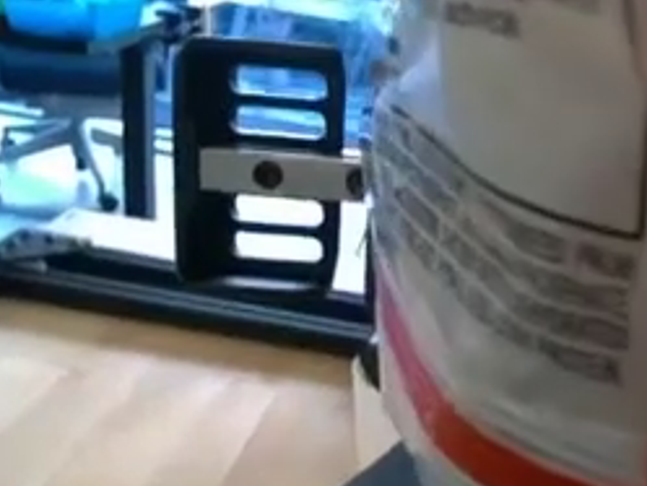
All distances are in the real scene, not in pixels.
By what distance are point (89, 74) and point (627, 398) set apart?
2.983 m

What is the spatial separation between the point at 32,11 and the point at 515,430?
206.4 centimetres

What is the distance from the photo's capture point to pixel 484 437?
0.213ft

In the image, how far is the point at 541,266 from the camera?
5.9 centimetres

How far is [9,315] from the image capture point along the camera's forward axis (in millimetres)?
701

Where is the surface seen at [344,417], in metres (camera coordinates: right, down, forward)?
(0.016, 0.123, 0.603)

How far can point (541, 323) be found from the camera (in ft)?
0.196

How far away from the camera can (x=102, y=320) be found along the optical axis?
0.702 meters

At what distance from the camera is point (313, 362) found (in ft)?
2.182

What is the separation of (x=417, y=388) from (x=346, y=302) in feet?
2.054

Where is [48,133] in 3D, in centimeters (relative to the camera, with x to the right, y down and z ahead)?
(-98.1, -39.6, 344.1)

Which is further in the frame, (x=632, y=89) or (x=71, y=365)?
(x=71, y=365)

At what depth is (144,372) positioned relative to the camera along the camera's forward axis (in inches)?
25.20

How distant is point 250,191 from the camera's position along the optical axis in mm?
205

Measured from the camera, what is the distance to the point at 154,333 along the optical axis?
2.263 ft

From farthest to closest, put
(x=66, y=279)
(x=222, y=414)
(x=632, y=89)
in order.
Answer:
(x=66, y=279), (x=222, y=414), (x=632, y=89)

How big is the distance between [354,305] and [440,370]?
2.058 feet

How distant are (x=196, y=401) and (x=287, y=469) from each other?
0.097 meters

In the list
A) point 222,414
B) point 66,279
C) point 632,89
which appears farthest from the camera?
point 66,279

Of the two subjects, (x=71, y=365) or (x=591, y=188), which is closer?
(x=591, y=188)

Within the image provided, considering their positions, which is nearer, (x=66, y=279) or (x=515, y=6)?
(x=515, y=6)

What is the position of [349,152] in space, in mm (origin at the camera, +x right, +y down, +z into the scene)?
(7, -21, 205)

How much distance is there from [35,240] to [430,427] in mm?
741
